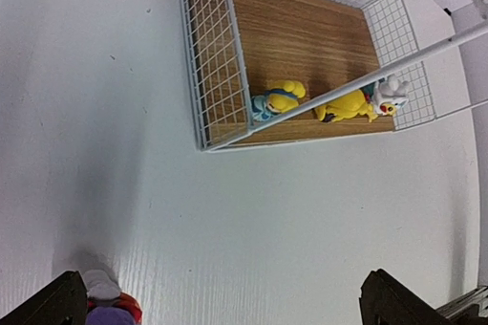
How far in the gripper's pointing direction does the yellow toy @ (284, 95) lie beyond the fingertips (millimetres)? Roughly is fine. 189mm.
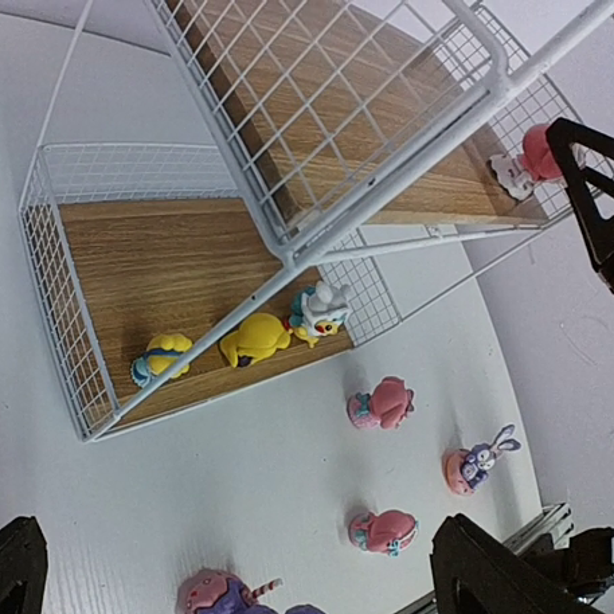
How far in the gripper's pointing direction does the pink-and-white round-headed figurine @ (386, 534) lie beyond the fingertips (millimetres)? Roughly is fine. 174mm.
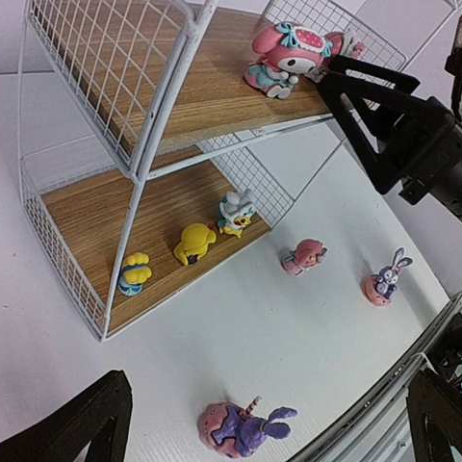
How far in the gripper's pointing direction does the yellow toy @ (197, 236) lie beyond the fingertips (millimetres)? Roughly is fine. 257mm.
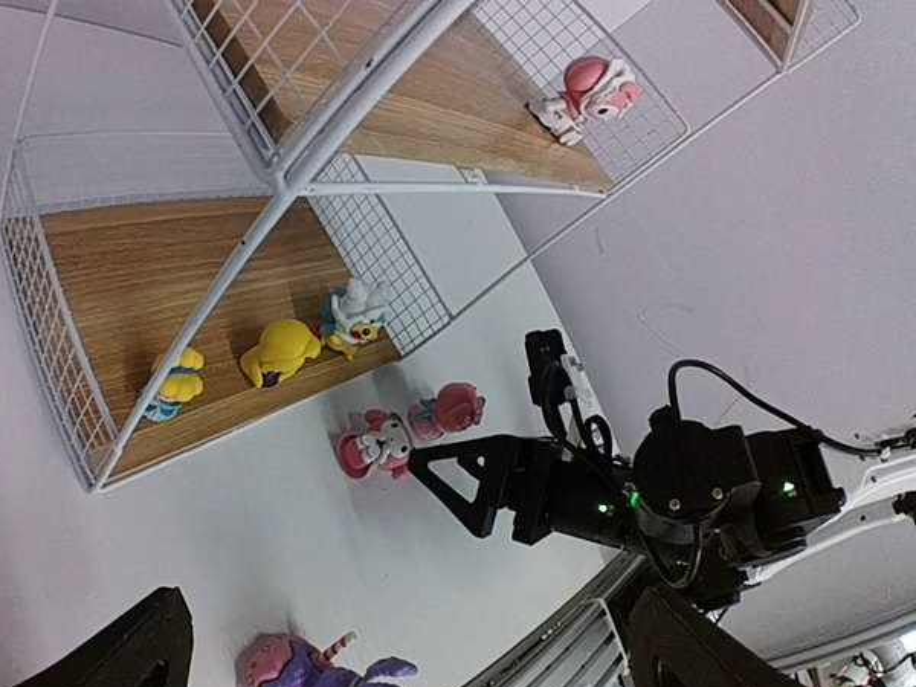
How far in the gripper's pointing direction does the pink toy @ (455, 408) lie beyond the fingertips (millimetres)? Roughly is fine. 310mm.
